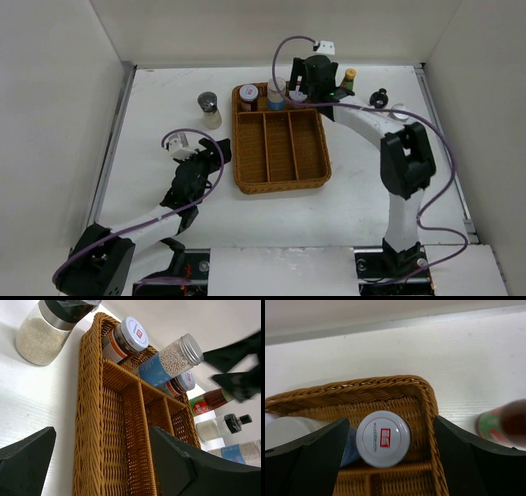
Q1. How close are the fingertips to the sauce bottle at 207,402, distance-wise? (in centimetres) Roughly is fine. Tell me briefly.
A1. 44 centimetres from the fingertips.

Q2. How much lateral travel brings the tool tip in line with the shaker at 40,330? (in centimetres) Roughly is fine. Tell me briefly.
A2. 8 centimetres to the left, approximately.

Q3. From this vantage point, how far off is the blue-banded bottle at 169,361? (in centimetres) Roughly is fine. Tell me briefly.
A3. That's 33 centimetres.

Q4. Is the blue-banded bottle at 169,361 sitting left or right of the fingertips? Tell me briefly.
A4. From what I can see, right.

Q5. What distance along the pointing axis separates the jaws from the shaker at 40,330? (in centimetres) Roughly is fine. Tell me briefly.
A5. 14 centimetres along the approach axis.

